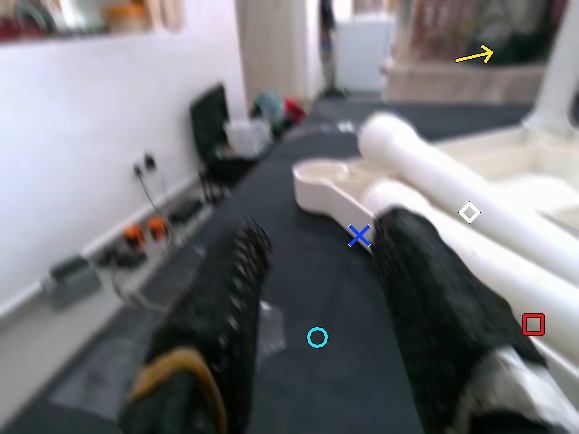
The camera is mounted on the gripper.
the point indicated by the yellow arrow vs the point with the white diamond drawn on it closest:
point with the white diamond drawn on it
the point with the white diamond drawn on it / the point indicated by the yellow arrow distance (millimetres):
929
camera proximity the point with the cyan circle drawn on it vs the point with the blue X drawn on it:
point with the cyan circle drawn on it
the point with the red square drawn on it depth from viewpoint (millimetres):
194
